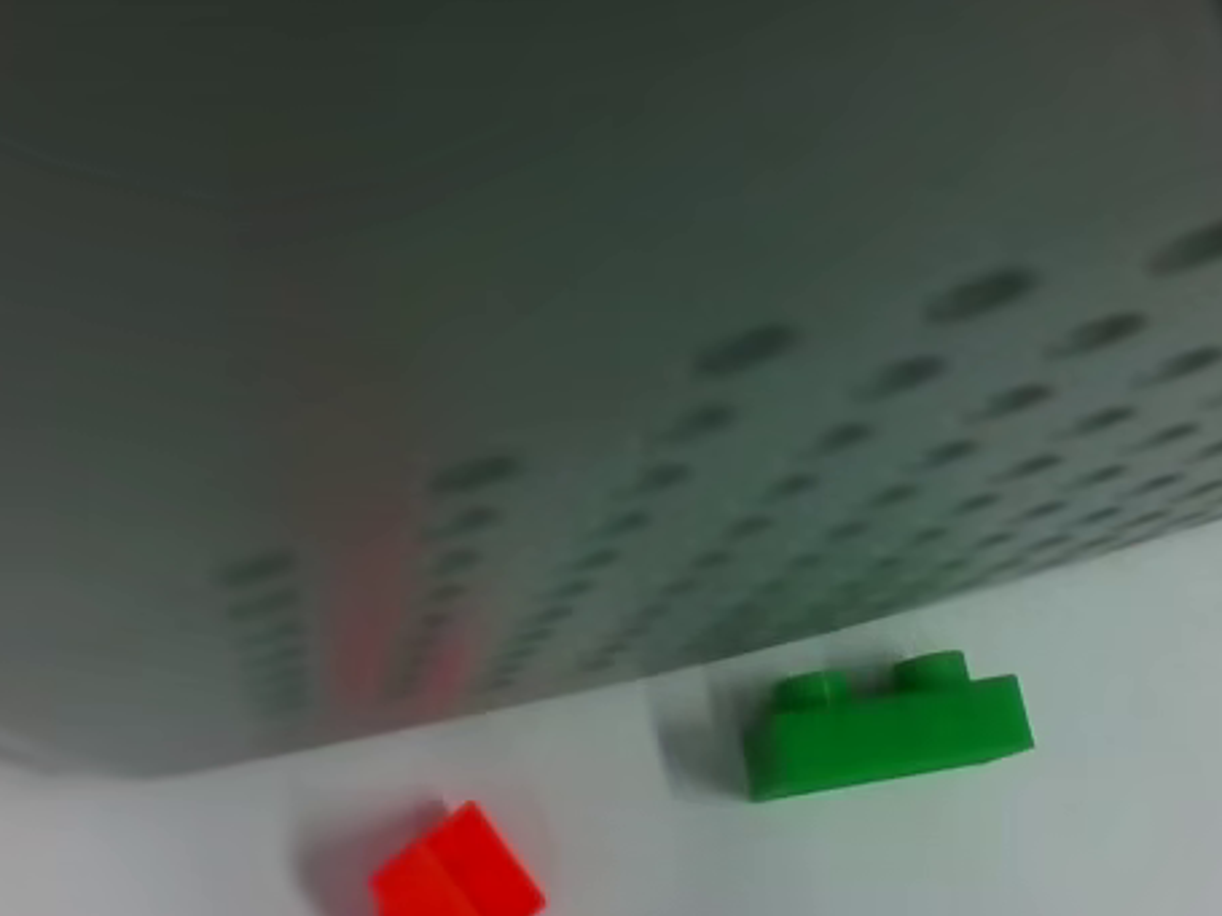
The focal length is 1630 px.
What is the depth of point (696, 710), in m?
0.21
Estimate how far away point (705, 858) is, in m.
0.20
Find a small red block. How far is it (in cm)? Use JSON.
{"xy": [455, 895], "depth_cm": 18.7}
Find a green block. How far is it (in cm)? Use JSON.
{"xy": [820, 734], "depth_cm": 19.7}
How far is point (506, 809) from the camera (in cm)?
20.3
